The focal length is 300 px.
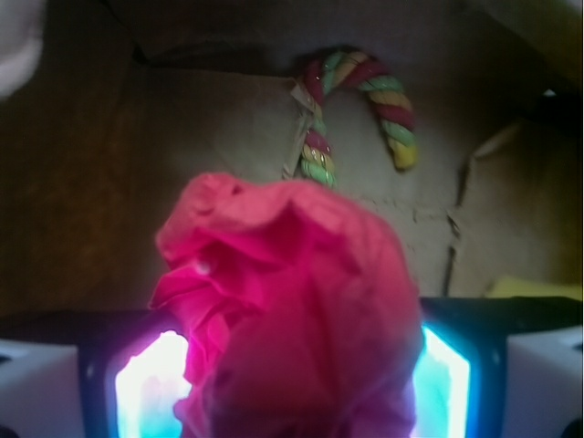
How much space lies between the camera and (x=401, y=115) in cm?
15.9

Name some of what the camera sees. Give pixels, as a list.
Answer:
- red paper (292,301)

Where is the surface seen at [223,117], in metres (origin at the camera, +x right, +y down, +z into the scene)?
(-0.031, -0.060, 0.169)

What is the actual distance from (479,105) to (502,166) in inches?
1.50

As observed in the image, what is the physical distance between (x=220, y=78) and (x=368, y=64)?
81 millimetres

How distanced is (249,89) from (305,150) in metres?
0.05

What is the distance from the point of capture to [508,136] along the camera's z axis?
0.17 meters

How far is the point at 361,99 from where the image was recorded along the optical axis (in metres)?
0.17

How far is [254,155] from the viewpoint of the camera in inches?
6.62

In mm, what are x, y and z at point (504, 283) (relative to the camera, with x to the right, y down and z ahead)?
(130, 35, 164)

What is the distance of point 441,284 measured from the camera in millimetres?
166

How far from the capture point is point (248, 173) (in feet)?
0.55

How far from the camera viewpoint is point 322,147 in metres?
0.16

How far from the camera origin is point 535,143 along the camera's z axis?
17.0 centimetres
